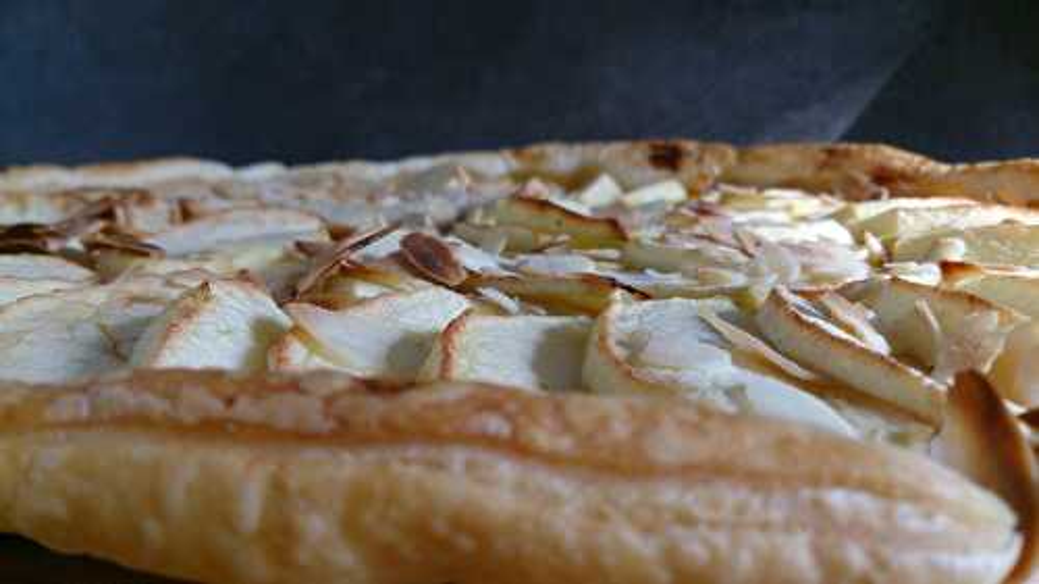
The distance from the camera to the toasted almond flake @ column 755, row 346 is 0.262 m.
